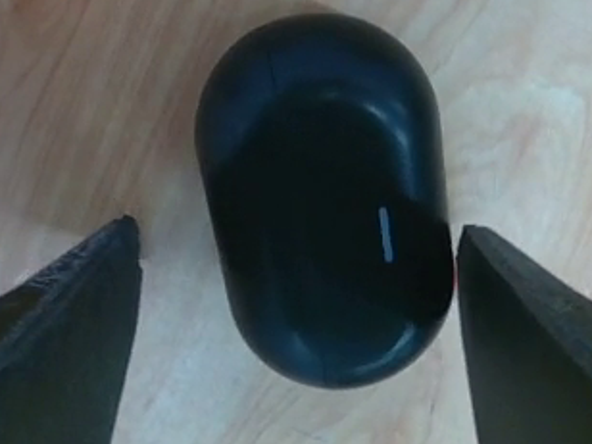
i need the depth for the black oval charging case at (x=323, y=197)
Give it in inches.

5.1

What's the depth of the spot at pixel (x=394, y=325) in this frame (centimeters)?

13.8

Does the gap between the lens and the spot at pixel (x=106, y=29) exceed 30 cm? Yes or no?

No

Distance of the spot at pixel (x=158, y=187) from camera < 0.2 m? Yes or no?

Yes

